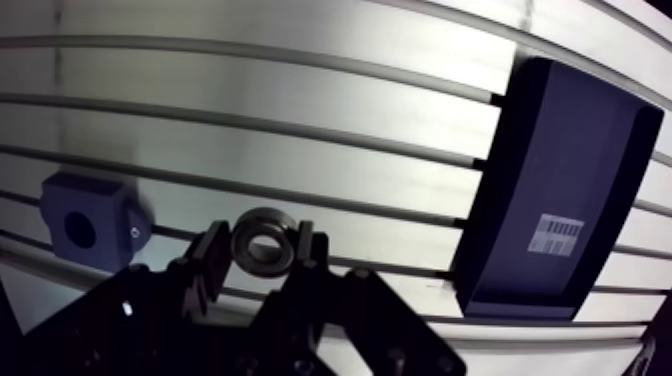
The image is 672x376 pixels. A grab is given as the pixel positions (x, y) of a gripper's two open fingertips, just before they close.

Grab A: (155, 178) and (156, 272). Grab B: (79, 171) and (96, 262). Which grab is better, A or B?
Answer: B

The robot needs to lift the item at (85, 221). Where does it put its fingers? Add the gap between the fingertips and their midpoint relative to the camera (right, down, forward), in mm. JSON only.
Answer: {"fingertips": [[114, 174], [121, 266]], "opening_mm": 90, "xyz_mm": [-179, 21, 284]}

